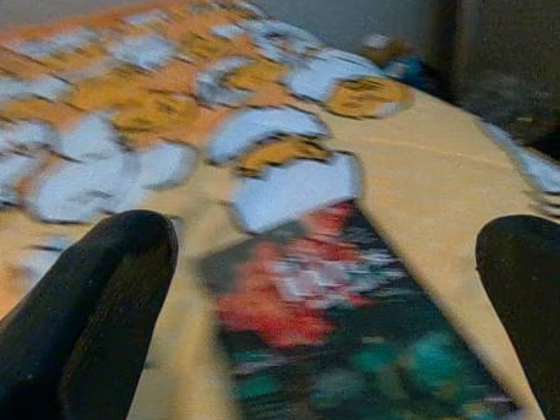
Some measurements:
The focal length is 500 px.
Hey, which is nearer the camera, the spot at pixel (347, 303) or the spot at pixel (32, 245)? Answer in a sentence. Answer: The spot at pixel (347, 303) is closer.
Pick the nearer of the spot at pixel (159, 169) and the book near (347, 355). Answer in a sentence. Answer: The book near (347, 355) is in front.
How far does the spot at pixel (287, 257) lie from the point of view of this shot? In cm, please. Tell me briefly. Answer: Roughly 38.1 centimetres from the viewpoint.
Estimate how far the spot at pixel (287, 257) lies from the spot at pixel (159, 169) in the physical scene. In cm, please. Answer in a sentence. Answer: They're about 22.4 centimetres apart.
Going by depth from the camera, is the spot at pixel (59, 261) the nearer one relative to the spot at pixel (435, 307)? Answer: Yes
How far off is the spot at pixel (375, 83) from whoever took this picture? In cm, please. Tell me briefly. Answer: Depth: 64.1 centimetres.
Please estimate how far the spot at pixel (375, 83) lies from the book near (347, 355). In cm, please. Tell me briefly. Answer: ~42.9 centimetres
